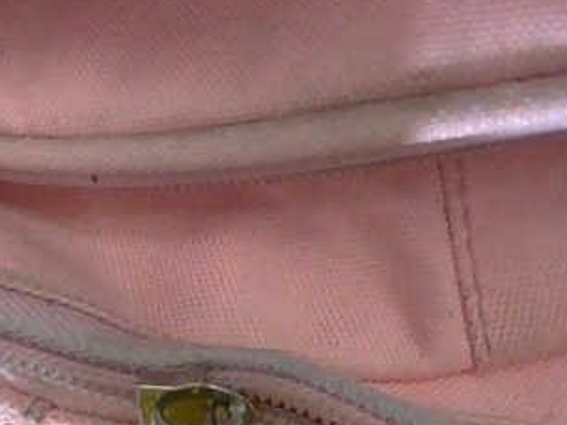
[request] Please tell me the depth of the spot at (407, 56) as seen from the camera. Give it in cm.
[reply] 9.6 cm
[request] Checking: how far is the spot at (88, 122) from my camera right now? Give it in cm.
[reply] 10.4 cm
[request] Is the spot at (373, 13) at less than 5 cm from the camera?
[reply] no
[request] What depth does the camera see the spot at (88, 343) at? Give it in cm.
[reply] 10.6 cm
[request] camera to the spot at (498, 176) distance pls
Give it in cm.
[reply] 10.7 cm
[request] In the actual world, the spot at (373, 13) is how far from the spot at (485, 396)? Give it in cm.
[reply] 5.7 cm
